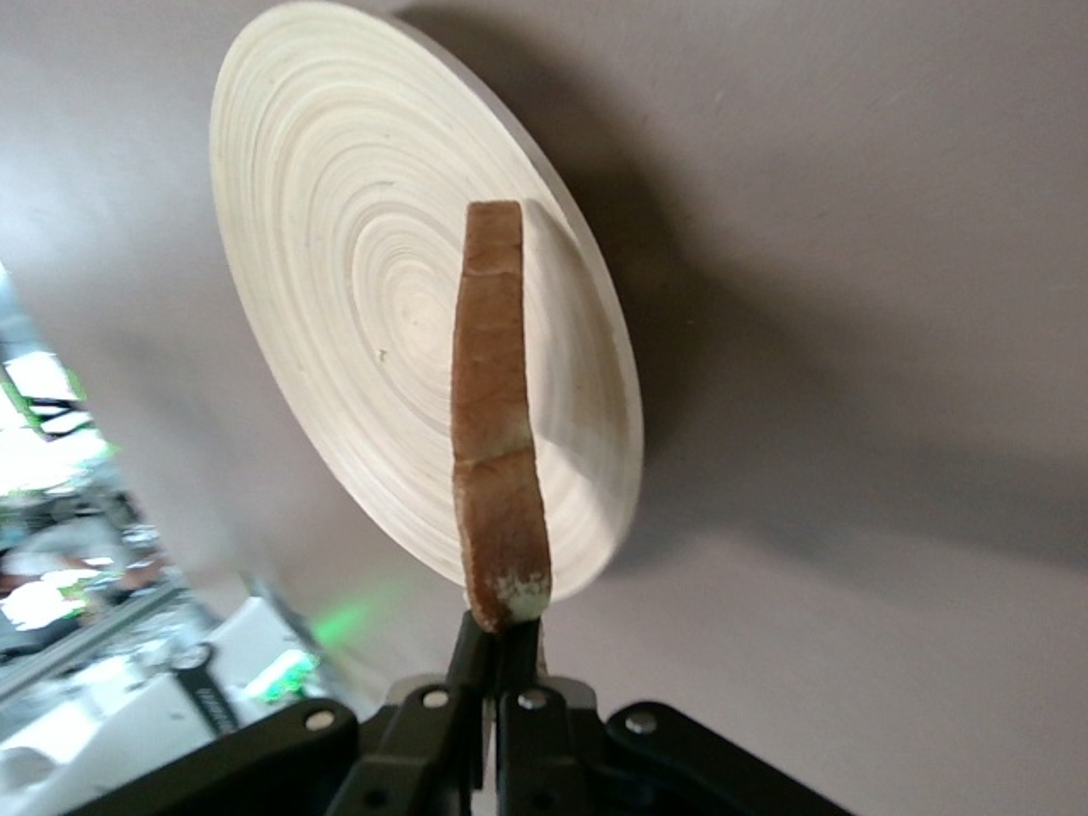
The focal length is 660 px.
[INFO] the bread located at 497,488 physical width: 1.7 cm.
